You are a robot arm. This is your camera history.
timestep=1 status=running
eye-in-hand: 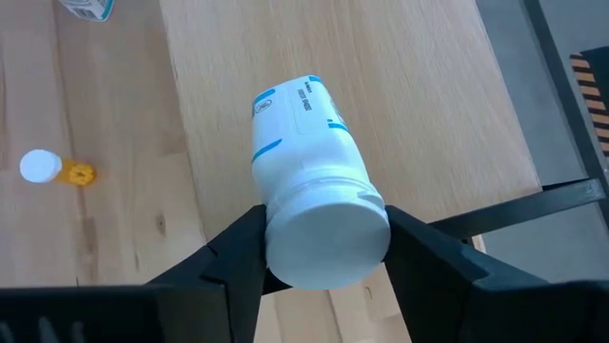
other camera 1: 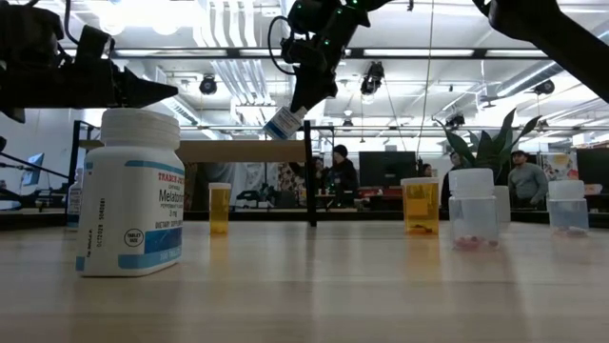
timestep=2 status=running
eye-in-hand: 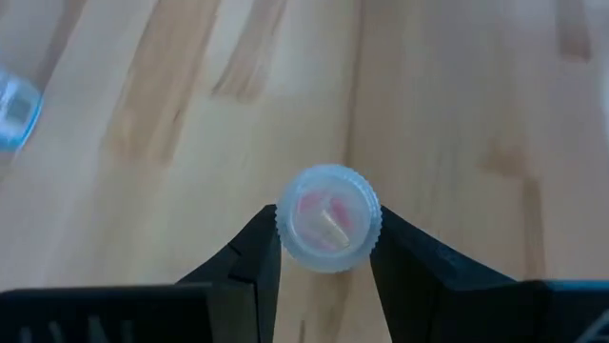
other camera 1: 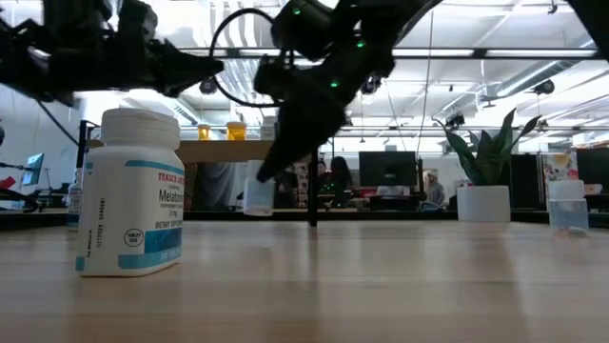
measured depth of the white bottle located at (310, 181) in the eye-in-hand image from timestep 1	3.6 inches
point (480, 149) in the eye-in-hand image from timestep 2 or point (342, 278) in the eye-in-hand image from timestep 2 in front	point (342, 278) in the eye-in-hand image from timestep 2
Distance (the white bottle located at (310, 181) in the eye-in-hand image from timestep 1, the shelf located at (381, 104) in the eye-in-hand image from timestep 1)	4.3 inches
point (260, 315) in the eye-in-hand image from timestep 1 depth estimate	11.7 inches
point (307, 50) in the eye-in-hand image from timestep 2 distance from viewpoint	8.0 inches
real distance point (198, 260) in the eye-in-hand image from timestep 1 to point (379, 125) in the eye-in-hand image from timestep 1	5.5 inches
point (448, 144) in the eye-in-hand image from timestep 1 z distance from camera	7.2 inches
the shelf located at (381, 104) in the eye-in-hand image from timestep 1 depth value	7.2 inches
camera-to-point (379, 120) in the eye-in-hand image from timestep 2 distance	7.5 inches
